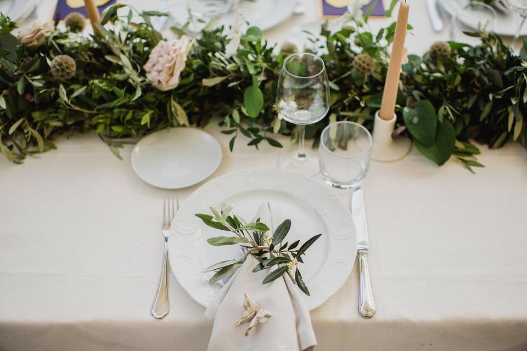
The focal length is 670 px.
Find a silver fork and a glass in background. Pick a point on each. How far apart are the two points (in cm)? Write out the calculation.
Silver fork: at (162, 287), depth: about 94.9 cm
Glass in background: at (302, 104), depth: about 103.4 cm
Gap in the image plane: about 33.8 cm
Depth gap = 103.4 - 94.9 = 8.5 cm
Straight-line distance = sqrt(gap in the image plane^2 + depth gap^2) = sqrt(33.8^2 + 8.5^2) = 34.9 cm
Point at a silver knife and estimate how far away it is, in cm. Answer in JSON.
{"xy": [362, 254], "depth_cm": 96.8}
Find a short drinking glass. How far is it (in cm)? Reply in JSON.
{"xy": [345, 154], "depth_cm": 109.8}
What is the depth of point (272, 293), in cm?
88.8
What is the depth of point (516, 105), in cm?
106.1
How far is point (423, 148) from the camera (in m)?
1.084
